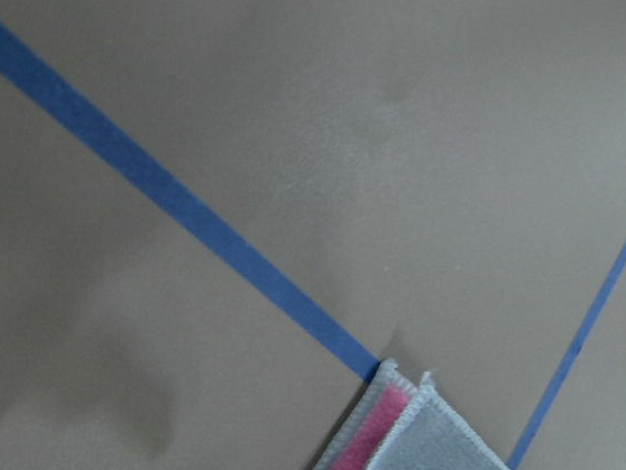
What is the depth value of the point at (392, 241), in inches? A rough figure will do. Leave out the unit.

8

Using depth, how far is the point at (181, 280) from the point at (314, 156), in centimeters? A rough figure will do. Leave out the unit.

6

